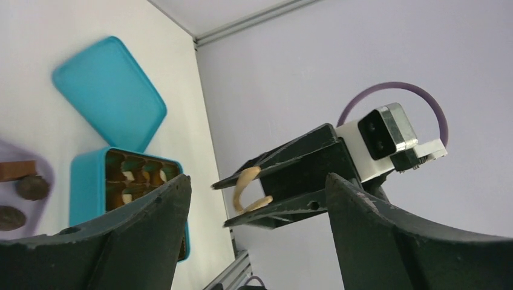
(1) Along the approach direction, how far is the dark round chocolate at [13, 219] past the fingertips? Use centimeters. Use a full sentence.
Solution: The forward distance from the fingertips along the gripper's pointing direction to the dark round chocolate at [13, 219] is 3.5 centimetres.
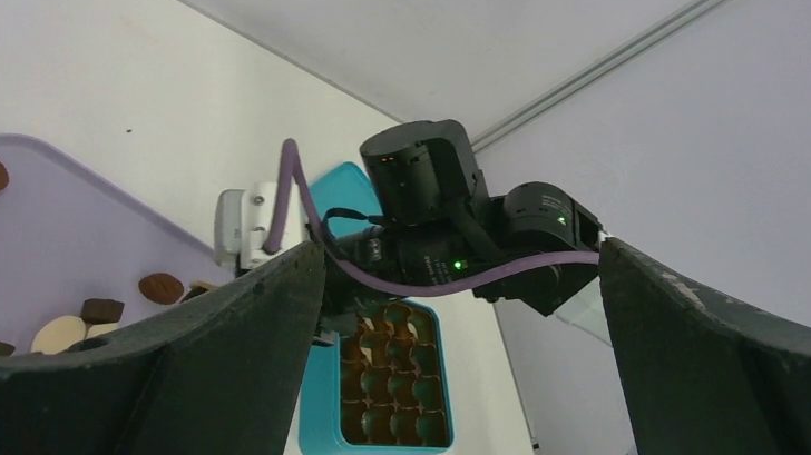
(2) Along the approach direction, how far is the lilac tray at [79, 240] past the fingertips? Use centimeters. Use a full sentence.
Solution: The forward distance from the fingertips along the gripper's pointing direction to the lilac tray at [79, 240] is 14.6 centimetres.
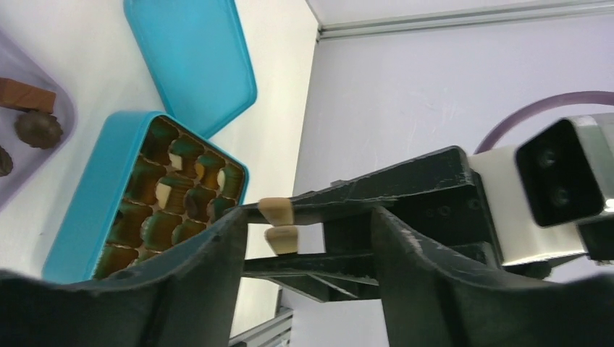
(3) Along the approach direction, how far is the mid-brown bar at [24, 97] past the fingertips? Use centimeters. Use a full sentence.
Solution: The forward distance from the fingertips along the gripper's pointing direction to the mid-brown bar at [24, 97] is 11.7 centimetres.
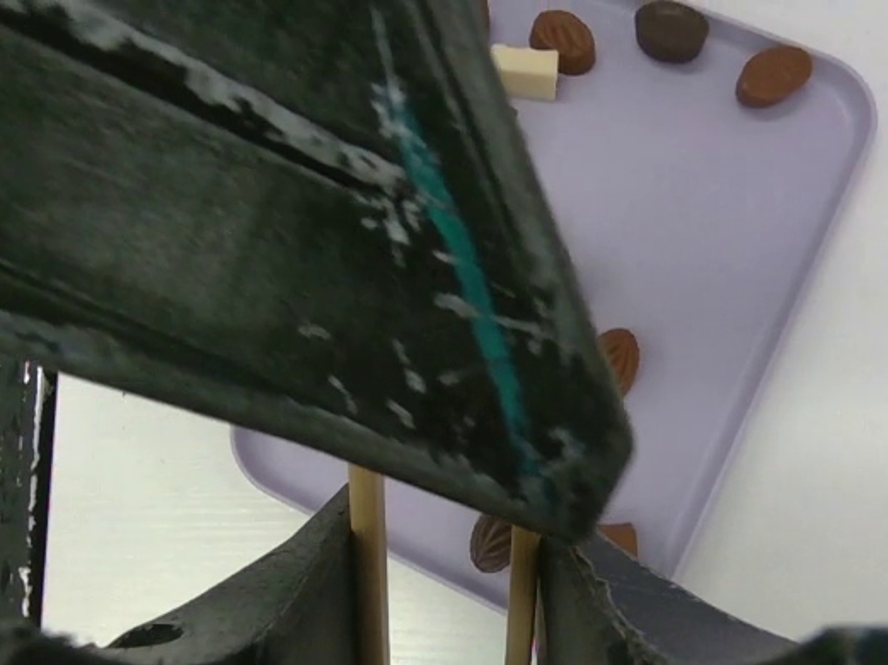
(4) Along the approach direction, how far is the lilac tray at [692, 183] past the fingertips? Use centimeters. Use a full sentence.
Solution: The forward distance from the fingertips along the gripper's pointing direction to the lilac tray at [692, 183] is 23.2 centimetres.
